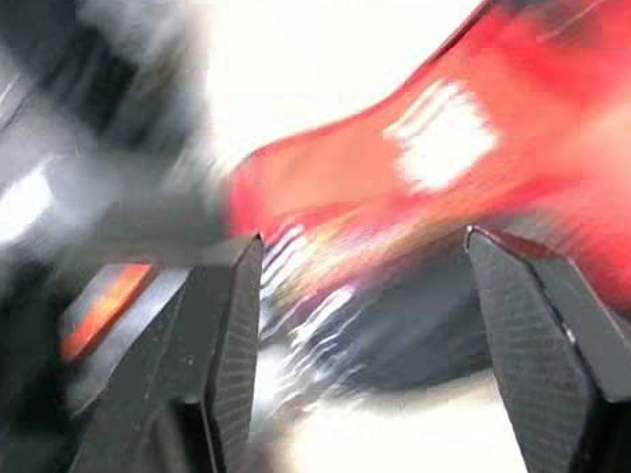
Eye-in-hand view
**Question:** Pixel (558, 130) and pixel (7, 248): distance? Use millimeters. Roughly is fine. Digits only.
**Answer:** 365

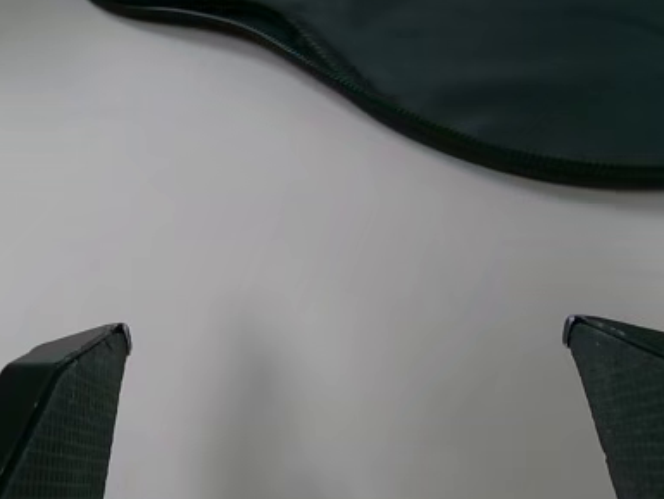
**Question:** Pixel (366, 118) and pixel (328, 2): distance? Use millimeters. Roughly is fine. Digits only.
**Answer:** 56

